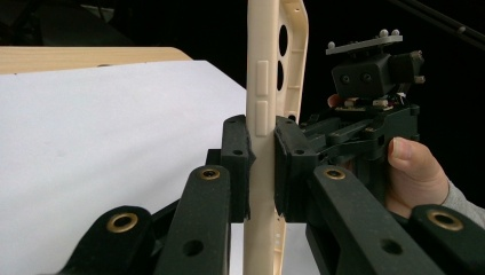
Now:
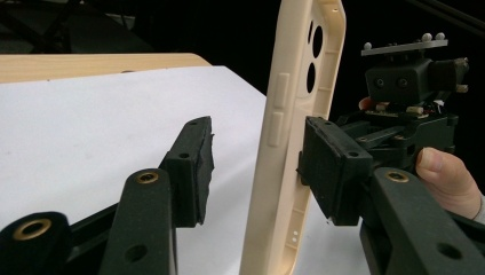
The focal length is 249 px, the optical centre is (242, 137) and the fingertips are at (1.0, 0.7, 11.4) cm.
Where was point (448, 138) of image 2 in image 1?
[413, 127]
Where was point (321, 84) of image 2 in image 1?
[290, 82]
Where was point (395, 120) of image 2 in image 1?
[363, 114]
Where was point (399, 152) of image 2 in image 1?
[371, 144]
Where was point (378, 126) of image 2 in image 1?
[348, 121]
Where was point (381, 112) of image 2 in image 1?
[350, 108]
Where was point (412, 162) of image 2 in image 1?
[383, 152]
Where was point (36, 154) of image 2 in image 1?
[2, 152]
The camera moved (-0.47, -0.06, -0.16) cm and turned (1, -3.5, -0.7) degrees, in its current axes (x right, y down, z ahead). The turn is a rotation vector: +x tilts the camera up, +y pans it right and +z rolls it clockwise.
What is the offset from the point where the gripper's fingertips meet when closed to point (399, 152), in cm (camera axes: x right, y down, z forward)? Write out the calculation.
In image 1: (371, 144)
Lens distortion: small
Without the rotation = (371, 144) rotated by (-1, 3.5, 0.7) degrees = (391, 150)
Parallax in x = 391 - 399 = -8 px, too small to triangulate
Depth by eye ≈ 16.0 cm
Right of the camera = (x - centre x) * depth / focal length = (399 - 242) * 16.0 / 249 = 10.1 cm
Down from the camera = (y - centre y) * depth / focal length = (152 - 137) * 16.0 / 249 = 1.0 cm
From the fingertips = (right, down, depth) - fingertips = (10.1, 1.0, 16.0) - (1.0, 0.7, 11.4) = (9.1, 0.3, 4.6) cm
Is that point where the fingertips would close? no
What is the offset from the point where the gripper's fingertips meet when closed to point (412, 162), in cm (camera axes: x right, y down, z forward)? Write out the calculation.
In image 1: (383, 152)
Lens distortion: small
Without the rotation = (383, 152) rotated by (-1, 3.5, 0.7) degrees = (404, 159)
Parallax in x = 404 - 412 = -8 px, too small to triangulate
Depth by eye ≈ 16.9 cm
Right of the camera ≈ 11.7 cm
Down from the camera ≈ 1.7 cm
From the fingertips = (right, down, depth) - fingertips = (11.7, 1.7, 16.9) - (1.0, 0.7, 11.4) = (10.7, 1.0, 5.5) cm
Is that point where the fingertips would close? no
